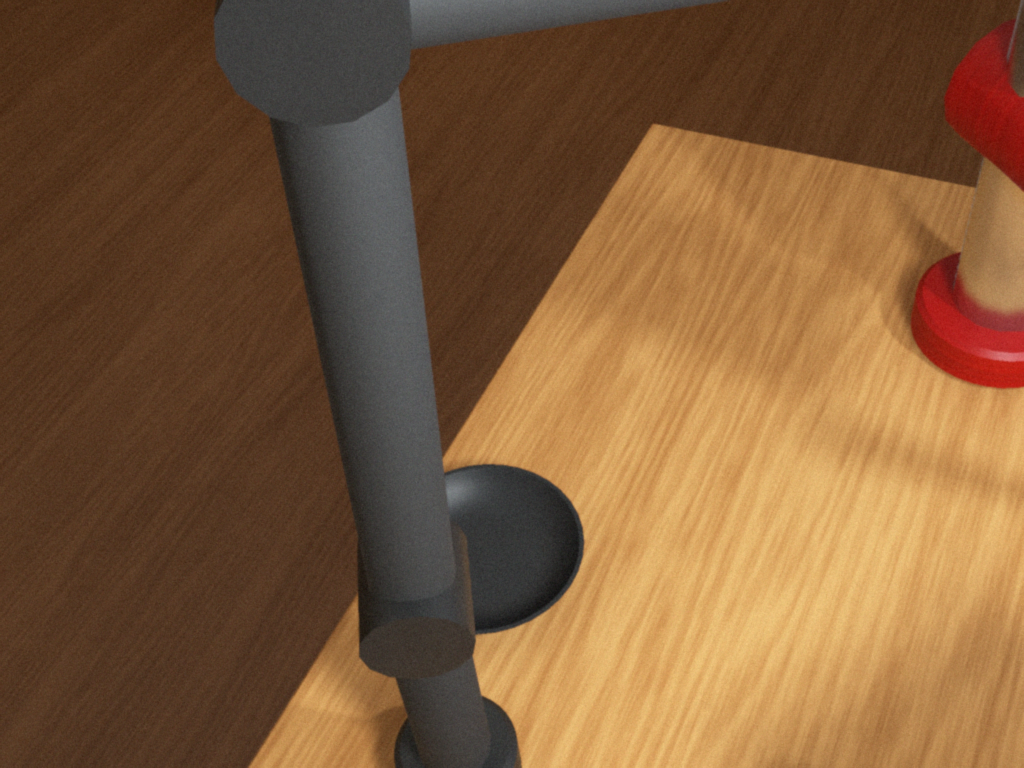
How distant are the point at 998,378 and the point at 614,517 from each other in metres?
0.282

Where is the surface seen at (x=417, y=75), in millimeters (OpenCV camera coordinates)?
(-202, -659, 2668)

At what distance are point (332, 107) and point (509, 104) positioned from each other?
227.8 cm

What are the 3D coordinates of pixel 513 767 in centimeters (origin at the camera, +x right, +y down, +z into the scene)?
(0.1, 20.7, 67.5)

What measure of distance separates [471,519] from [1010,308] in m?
0.386

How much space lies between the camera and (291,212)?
0.394 metres

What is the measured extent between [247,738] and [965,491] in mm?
1137

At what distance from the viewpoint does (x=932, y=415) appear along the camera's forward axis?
85.1 cm

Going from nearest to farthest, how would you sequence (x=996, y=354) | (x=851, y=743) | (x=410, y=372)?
(x=410, y=372), (x=851, y=743), (x=996, y=354)

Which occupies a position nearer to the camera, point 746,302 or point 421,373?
point 421,373

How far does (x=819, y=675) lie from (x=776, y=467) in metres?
0.155

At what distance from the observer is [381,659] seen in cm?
55.7

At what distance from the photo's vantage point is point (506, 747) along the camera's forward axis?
26.71 inches

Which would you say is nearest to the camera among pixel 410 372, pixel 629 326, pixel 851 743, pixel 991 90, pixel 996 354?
pixel 410 372

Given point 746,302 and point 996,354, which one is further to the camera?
point 746,302

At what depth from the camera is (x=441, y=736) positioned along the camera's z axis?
0.633 meters

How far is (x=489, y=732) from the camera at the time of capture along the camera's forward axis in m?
0.676

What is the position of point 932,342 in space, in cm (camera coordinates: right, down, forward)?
(29.2, -2.9, 86.8)

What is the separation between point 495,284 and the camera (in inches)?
86.81

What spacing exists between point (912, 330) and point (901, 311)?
2.7cm

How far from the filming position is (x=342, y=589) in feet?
5.905

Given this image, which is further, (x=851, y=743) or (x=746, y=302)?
(x=746, y=302)

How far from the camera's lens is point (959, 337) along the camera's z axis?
0.850m
